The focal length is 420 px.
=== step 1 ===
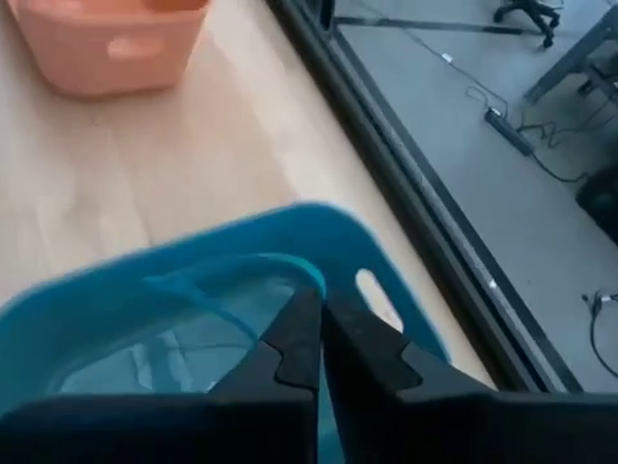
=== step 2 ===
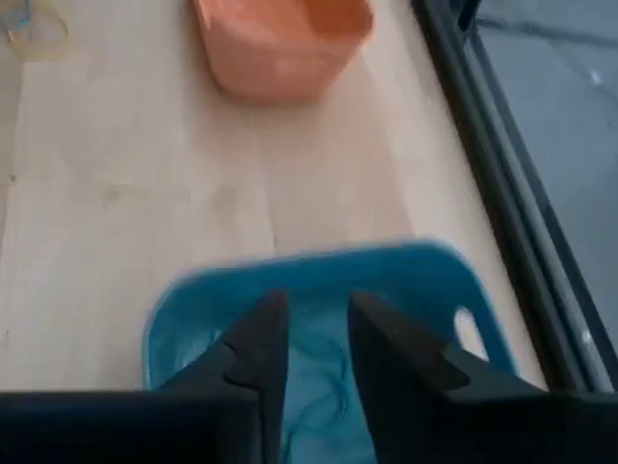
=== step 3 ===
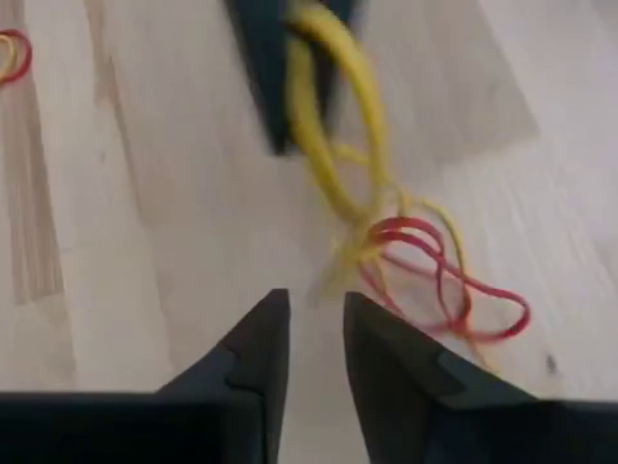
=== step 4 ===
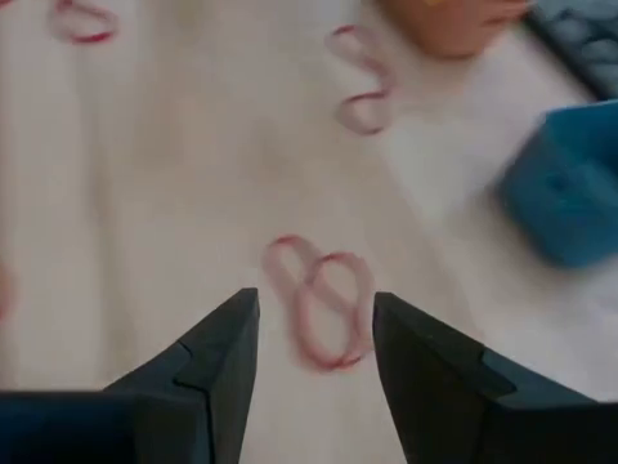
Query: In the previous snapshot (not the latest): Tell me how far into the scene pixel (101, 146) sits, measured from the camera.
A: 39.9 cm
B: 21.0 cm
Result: B
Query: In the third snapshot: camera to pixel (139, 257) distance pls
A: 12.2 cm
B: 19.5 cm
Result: B
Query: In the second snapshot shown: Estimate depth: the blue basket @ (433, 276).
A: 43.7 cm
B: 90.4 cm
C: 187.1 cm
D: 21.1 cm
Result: D
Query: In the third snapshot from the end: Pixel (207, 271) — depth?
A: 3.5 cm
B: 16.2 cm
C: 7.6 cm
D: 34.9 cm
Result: B
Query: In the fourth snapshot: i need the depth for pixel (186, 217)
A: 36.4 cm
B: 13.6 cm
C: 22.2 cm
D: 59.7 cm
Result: C
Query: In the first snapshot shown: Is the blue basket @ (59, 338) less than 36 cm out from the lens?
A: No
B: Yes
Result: B
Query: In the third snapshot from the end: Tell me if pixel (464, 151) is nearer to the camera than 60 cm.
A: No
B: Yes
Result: B
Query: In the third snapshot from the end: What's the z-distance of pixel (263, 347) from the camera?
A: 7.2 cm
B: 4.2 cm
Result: A
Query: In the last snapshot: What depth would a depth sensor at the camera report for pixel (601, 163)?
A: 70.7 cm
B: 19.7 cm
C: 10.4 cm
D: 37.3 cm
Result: D
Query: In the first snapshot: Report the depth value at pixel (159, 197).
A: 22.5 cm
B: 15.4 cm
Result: A
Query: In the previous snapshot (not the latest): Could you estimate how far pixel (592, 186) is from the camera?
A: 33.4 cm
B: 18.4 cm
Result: B
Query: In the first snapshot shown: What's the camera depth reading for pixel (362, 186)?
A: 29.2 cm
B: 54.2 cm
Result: A
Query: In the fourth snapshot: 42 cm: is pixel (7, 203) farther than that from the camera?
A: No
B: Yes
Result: A
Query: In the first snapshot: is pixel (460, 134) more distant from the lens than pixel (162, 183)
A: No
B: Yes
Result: B
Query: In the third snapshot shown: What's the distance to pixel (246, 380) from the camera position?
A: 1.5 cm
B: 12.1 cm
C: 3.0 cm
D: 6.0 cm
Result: D
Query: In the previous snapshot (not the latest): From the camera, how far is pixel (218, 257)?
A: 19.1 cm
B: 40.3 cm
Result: A
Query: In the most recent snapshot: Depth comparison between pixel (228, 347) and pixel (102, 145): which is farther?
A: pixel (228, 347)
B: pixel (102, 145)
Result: B
